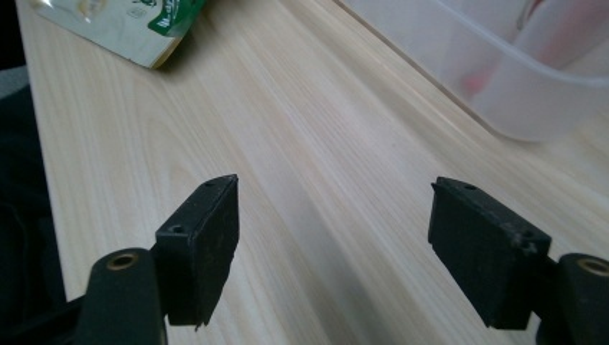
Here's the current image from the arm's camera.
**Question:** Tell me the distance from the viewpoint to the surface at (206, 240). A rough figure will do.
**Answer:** About 7 centimetres.

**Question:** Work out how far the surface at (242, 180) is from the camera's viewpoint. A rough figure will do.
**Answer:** About 16 centimetres.

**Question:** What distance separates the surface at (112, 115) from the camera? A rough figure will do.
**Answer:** About 20 centimetres.

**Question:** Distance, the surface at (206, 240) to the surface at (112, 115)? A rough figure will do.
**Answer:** About 17 centimetres.

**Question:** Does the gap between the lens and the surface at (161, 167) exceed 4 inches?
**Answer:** Yes.

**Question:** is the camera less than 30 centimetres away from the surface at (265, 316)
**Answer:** Yes.

